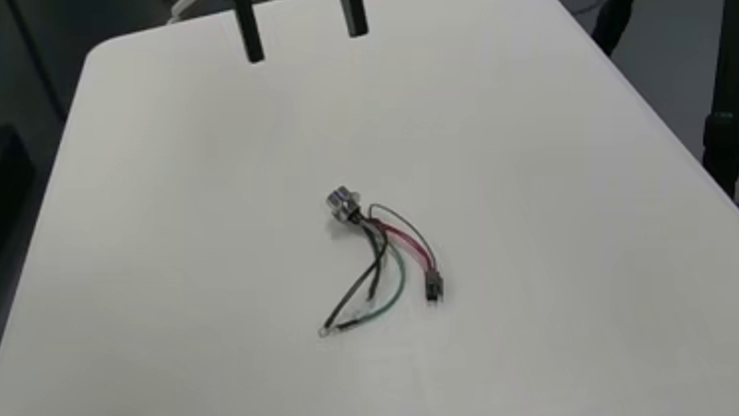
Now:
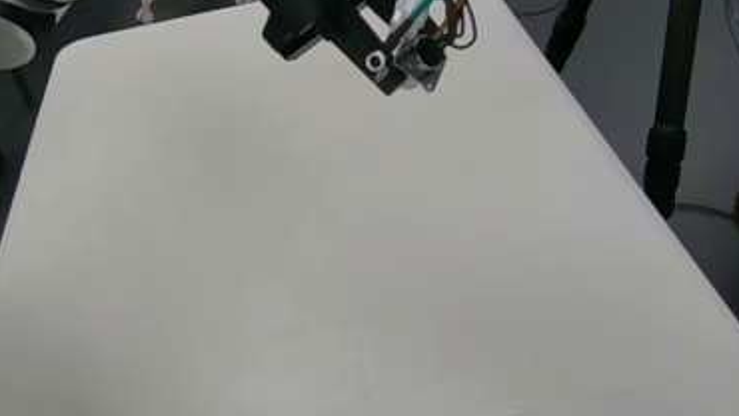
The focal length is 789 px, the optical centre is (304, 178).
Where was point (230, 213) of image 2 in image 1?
[269, 205]
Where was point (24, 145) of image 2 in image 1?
[56, 154]
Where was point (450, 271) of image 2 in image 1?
[505, 260]
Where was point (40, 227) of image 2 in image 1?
[72, 223]
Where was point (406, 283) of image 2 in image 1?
[458, 273]
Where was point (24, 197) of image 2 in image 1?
[56, 193]
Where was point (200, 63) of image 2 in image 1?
[234, 57]
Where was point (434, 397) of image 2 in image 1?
[494, 392]
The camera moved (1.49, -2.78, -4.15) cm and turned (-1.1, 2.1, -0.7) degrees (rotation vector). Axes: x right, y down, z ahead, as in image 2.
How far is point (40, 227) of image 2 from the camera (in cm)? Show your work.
Match in image 1: (72, 223)
Lens distortion: small
With the camera's turn undone = (72, 223) rotated by (1.1, -2.1, 0.7) degrees = (40, 205)
Parallax in y = 205 - 227 = -22 px
Pixels from centre = 205 - 178 = 27 px
Depth = (focal length × move down - pixels from centre × move ahead) / parallax = (789 × (-2.78) - 27 × (-4.15)) / (-22) = (-2193.42 - (-112.05)) / (-22) = -2081.37 / (-22) = 94.6 cm
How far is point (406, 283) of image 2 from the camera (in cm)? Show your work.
Match in image 1: (458, 273)
Lens distortion: small
With the camera's turn undone = (458, 273) rotated by (1.1, -2.1, 0.7) degrees = (427, 259)
Parallax in y = 259 - 283 = -24 px
Pixels from centre = 259 - 178 = 81 px
Depth = (focal length × move down - pixels from centre × move ahead) / parallax = (789 × (-2.78) - 81 × (-4.15)) / (-24) = (-2193.42 - (-336.15)) / (-24) = -1857.27 / (-24) = 77.4 cm
